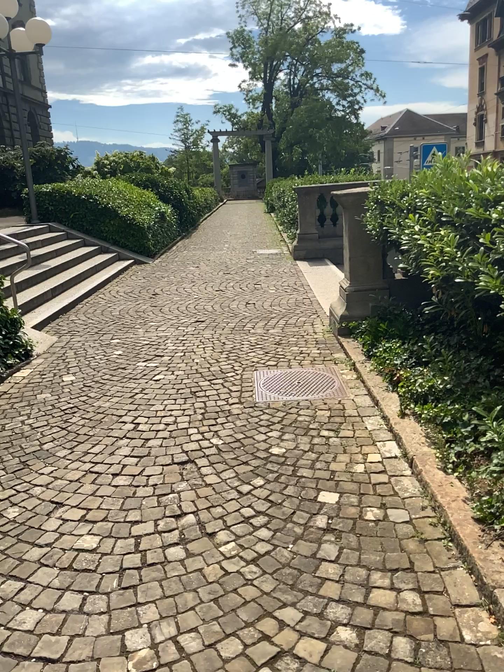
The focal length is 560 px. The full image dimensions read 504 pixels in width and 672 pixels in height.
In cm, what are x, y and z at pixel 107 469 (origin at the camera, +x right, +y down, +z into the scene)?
(-80, 79, 313)

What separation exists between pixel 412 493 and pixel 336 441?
710mm

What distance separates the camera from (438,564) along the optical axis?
222 centimetres

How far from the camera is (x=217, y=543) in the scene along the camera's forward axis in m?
2.44

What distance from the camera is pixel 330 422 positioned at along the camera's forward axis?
364 cm

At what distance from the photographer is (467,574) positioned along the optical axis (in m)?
2.13

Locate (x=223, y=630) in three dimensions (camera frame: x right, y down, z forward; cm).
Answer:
(-10, 106, 197)

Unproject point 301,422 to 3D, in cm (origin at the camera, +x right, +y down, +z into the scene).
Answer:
(33, 62, 366)

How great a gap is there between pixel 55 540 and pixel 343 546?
1285mm

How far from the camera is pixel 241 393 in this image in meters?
4.24

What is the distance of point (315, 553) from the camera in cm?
235

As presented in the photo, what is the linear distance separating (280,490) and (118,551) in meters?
0.86

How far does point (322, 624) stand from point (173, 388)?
269 cm

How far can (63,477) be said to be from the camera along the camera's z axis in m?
3.06

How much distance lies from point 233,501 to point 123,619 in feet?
2.84

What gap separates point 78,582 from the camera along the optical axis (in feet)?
7.32

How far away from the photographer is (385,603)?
80.5 inches
